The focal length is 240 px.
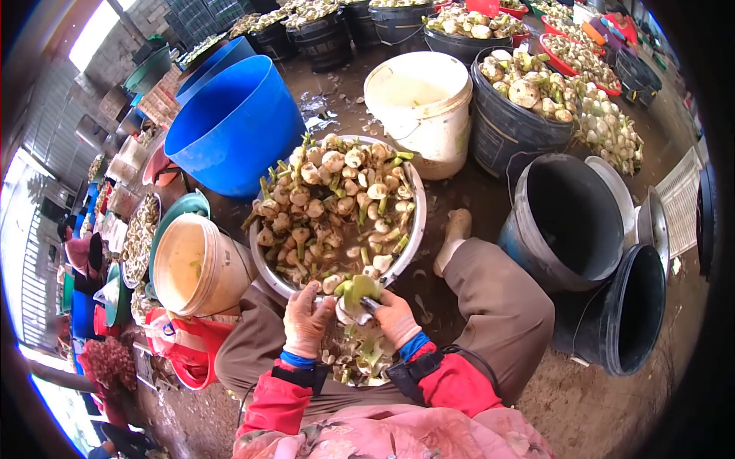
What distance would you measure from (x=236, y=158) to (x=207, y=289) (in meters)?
0.461

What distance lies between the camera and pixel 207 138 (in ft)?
1.973

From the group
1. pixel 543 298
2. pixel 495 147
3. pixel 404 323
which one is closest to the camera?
pixel 543 298

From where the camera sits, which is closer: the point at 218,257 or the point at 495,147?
the point at 218,257

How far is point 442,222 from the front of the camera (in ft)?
2.538

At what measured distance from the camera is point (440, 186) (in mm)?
837

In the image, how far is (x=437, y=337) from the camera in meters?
0.597

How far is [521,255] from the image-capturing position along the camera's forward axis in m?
0.432

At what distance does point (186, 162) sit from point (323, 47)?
1.038 metres

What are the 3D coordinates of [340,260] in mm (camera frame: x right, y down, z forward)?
(-50, 105, 657)

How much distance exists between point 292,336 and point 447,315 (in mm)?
491

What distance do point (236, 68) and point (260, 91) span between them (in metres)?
0.475

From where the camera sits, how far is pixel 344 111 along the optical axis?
1.112 m

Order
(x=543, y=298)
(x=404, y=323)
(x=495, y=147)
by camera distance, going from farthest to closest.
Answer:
(x=495, y=147)
(x=404, y=323)
(x=543, y=298)

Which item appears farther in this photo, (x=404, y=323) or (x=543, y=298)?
(x=404, y=323)

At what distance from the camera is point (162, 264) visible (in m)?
0.585

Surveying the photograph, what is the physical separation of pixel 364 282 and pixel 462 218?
1.445ft

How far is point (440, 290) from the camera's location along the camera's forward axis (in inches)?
27.65

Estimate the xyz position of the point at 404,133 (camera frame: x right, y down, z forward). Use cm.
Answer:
(13.1, -25.4, 61.5)

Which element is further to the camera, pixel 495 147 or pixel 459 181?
pixel 459 181

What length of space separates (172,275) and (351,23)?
191.8 centimetres

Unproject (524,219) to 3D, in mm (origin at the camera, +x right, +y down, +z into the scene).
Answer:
(337, -8, 389)

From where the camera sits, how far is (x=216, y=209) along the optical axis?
43.56 inches
